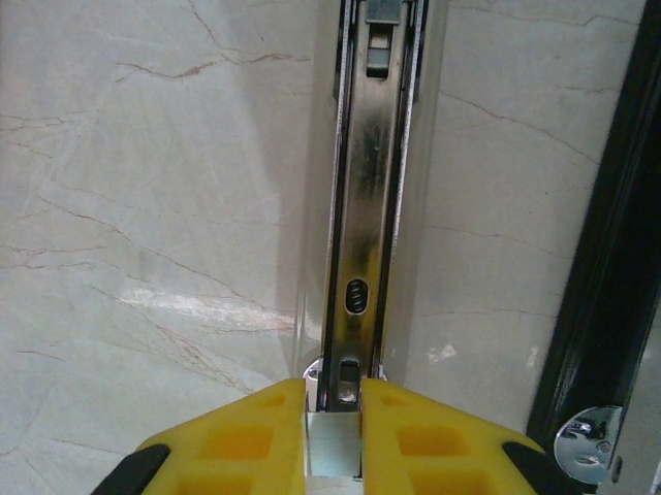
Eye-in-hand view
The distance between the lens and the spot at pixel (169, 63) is 12 cm.
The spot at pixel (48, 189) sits 13 cm from the camera.
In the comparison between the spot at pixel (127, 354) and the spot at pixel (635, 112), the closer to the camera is the spot at pixel (635, 112).
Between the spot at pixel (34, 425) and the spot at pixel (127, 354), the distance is 6 cm.
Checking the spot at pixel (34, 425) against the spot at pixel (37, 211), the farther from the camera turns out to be the spot at pixel (34, 425).
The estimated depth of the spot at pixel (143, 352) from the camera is 14 cm.
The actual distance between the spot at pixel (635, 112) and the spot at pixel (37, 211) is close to 18 cm.
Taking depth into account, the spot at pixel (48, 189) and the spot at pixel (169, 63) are 6 cm apart.
